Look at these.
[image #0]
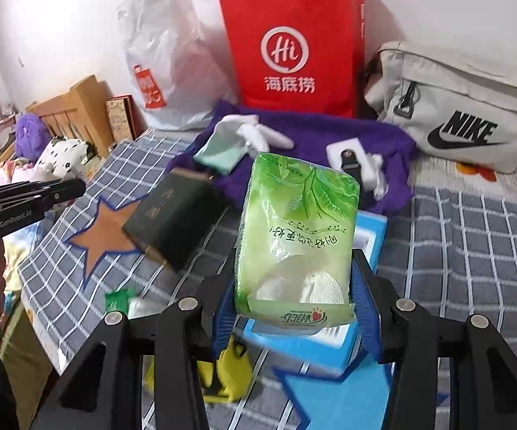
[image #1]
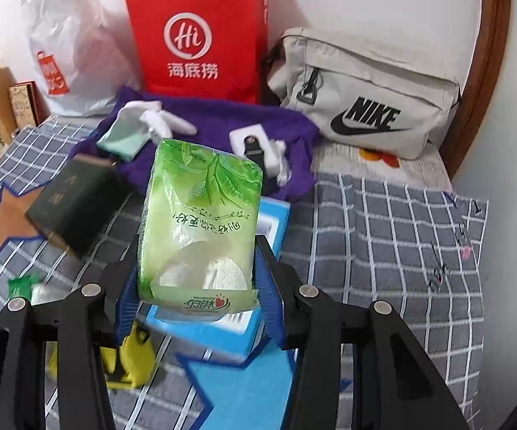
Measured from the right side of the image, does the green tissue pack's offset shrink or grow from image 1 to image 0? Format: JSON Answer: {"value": "shrink"}
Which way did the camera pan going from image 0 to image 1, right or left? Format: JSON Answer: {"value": "right"}
